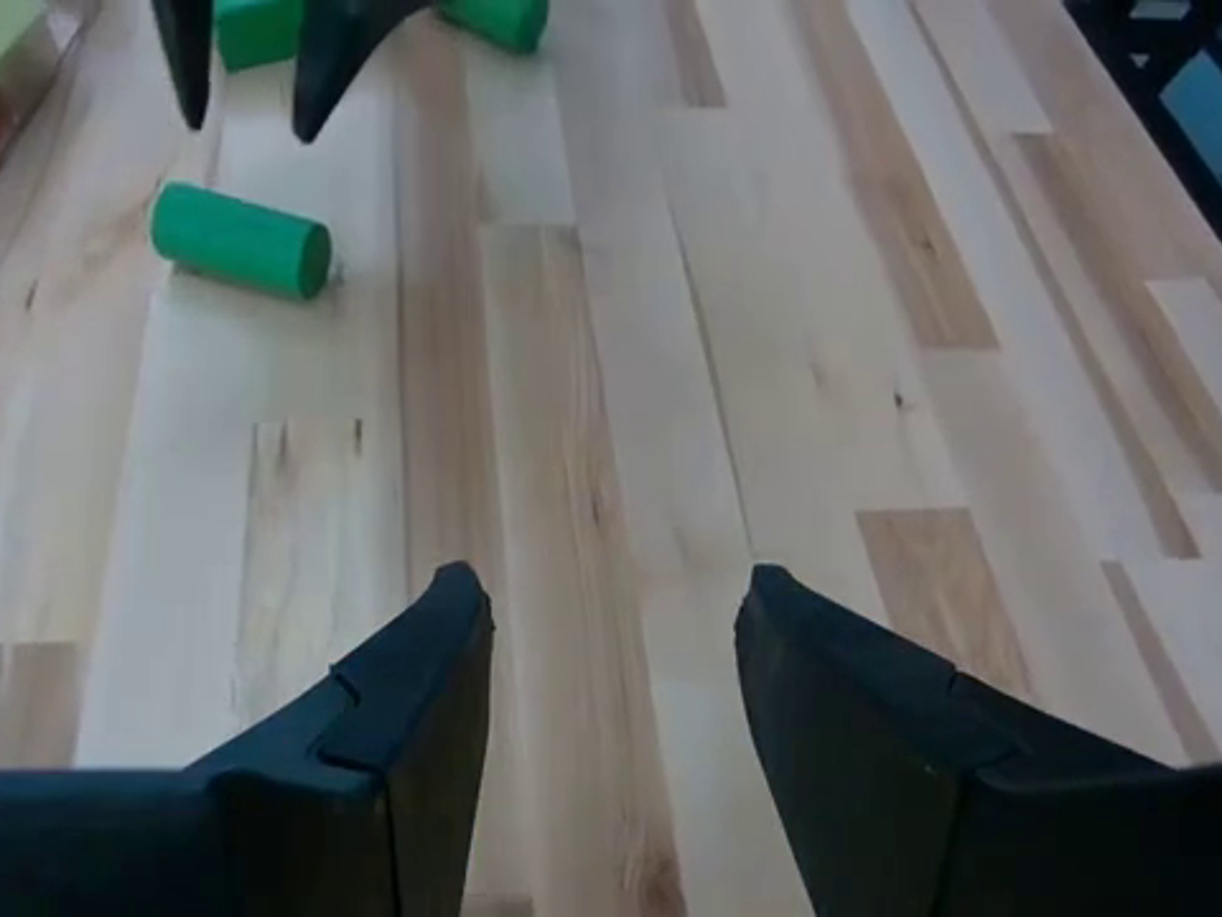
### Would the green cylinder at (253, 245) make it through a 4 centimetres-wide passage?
yes

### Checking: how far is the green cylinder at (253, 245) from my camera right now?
30.6 centimetres, roughly.

